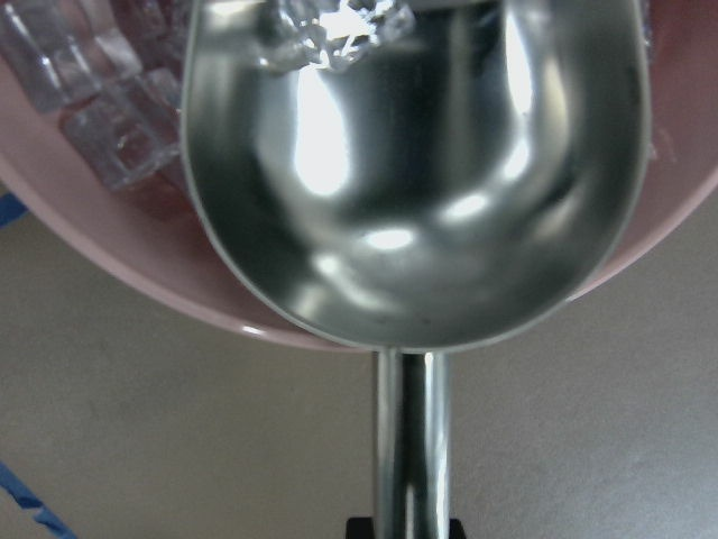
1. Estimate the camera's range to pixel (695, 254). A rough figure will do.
About 25 centimeters.
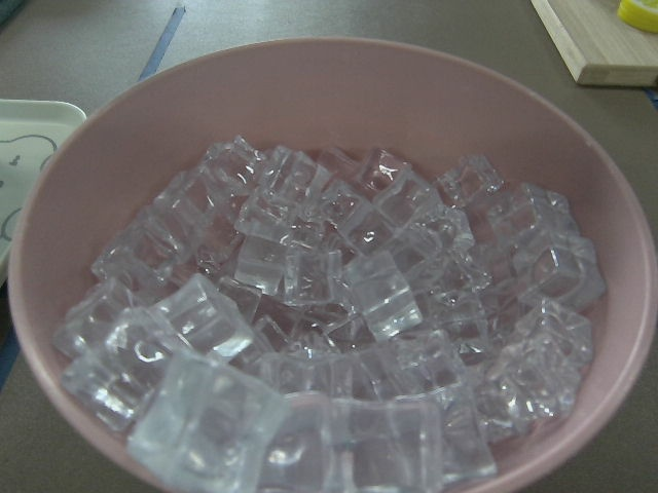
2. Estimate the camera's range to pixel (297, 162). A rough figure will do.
About 23 centimeters.
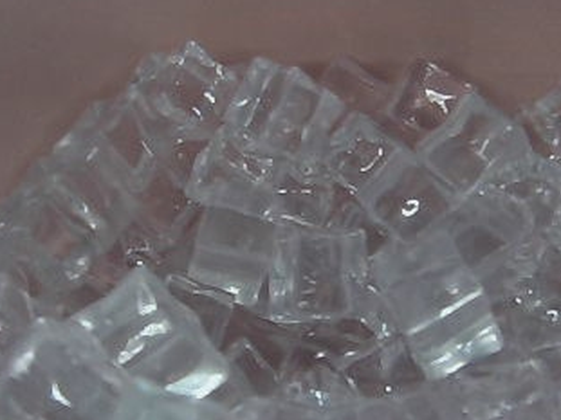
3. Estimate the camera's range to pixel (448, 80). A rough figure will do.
About 25 centimeters.
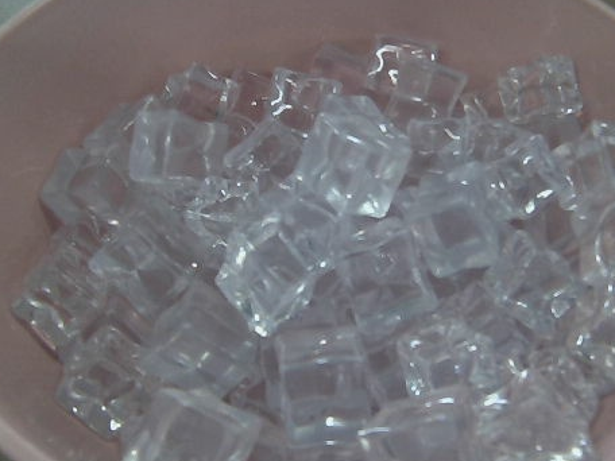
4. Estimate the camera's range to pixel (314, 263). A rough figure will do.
About 17 centimeters.
